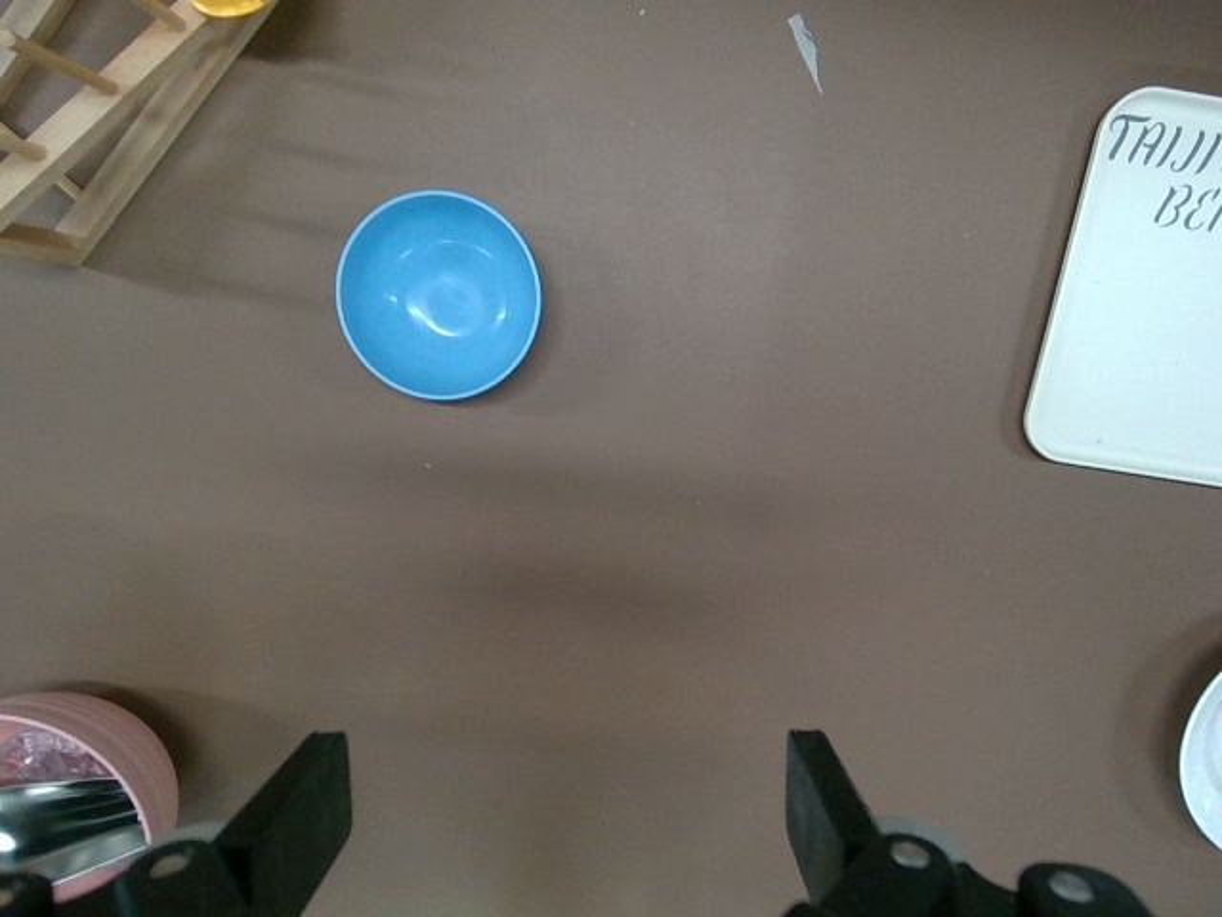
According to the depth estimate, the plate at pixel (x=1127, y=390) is 54.9 cm from the camera.
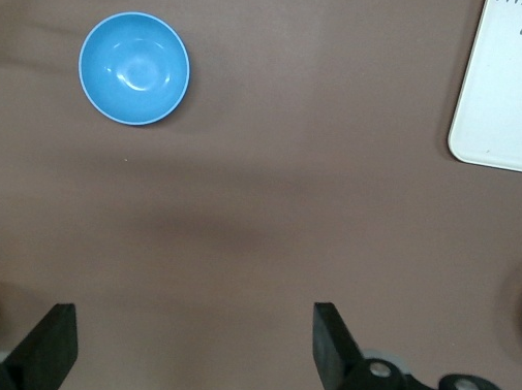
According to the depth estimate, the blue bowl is 52.5 cm from the camera.
